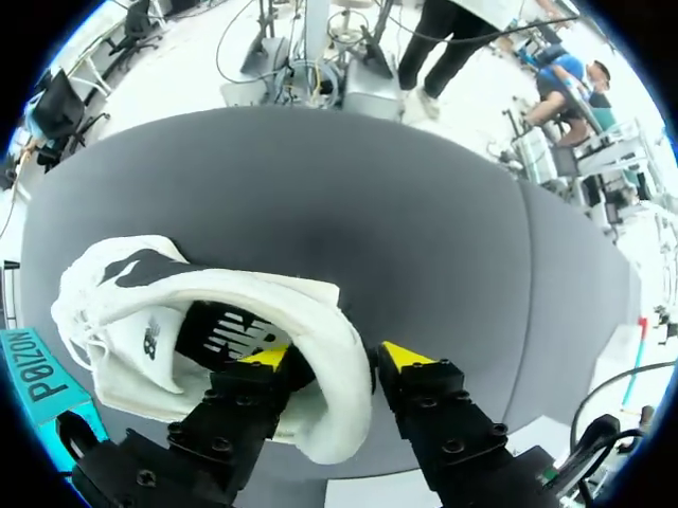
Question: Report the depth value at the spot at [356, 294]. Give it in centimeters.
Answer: Approximately 17.4 cm

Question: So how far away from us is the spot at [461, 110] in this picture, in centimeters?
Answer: Approximately 113.5 cm

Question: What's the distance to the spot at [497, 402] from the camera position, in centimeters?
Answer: Approximately 18.2 cm

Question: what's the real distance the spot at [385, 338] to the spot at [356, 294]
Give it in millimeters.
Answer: Approximately 44 mm

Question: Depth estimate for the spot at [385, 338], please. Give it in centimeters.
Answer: Approximately 17.3 cm

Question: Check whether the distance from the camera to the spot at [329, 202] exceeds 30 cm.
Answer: No

